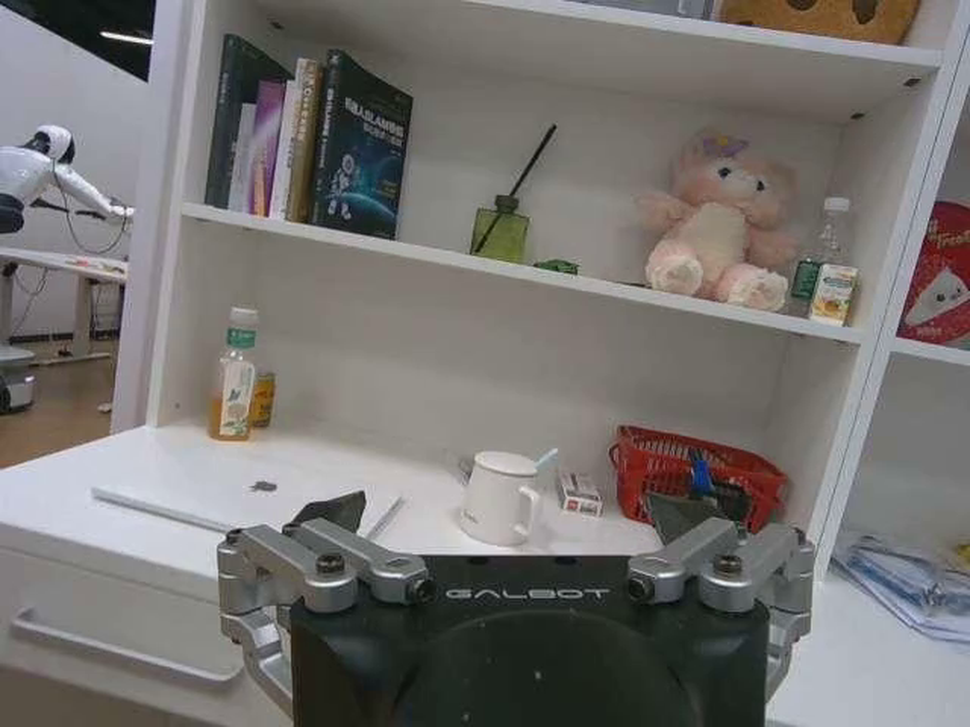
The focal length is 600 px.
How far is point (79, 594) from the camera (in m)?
0.559
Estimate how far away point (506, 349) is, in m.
1.057
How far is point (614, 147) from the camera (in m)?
0.991
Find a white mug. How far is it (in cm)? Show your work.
Location: (500, 494)
Edge pixels: (467, 489), (536, 507)
Size in the image = sqrt((536 - 467)**2 + (507 - 489)**2) = 71 px
True size ~ 8.9 cm
Distance from the camera = focal length * true size / size in the image = 600 * 8.9 / 71 = 75.2 cm
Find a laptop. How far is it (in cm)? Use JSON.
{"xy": [184, 508], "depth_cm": 64.2}
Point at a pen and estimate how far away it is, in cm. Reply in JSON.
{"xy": [382, 520], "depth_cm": 71.6}
